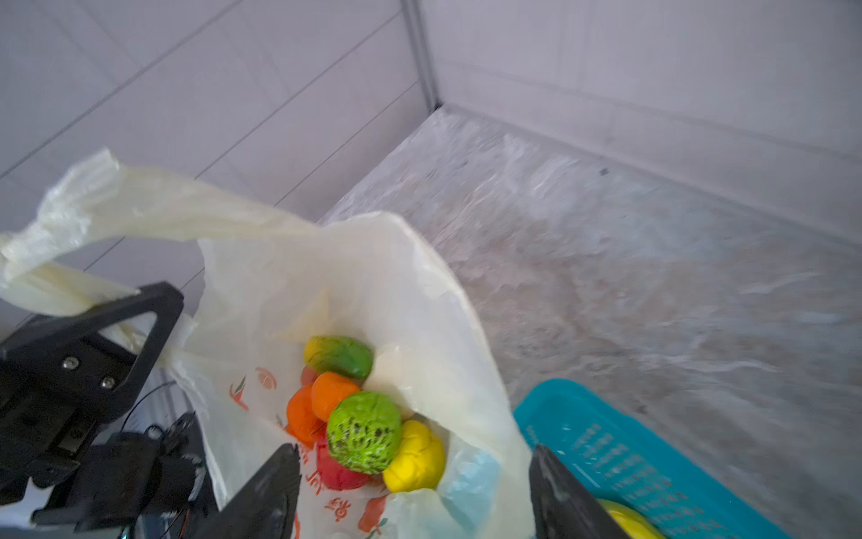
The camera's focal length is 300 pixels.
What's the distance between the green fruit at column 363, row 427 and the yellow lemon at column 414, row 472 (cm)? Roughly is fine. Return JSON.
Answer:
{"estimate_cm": 6}
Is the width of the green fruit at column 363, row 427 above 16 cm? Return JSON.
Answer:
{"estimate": false}
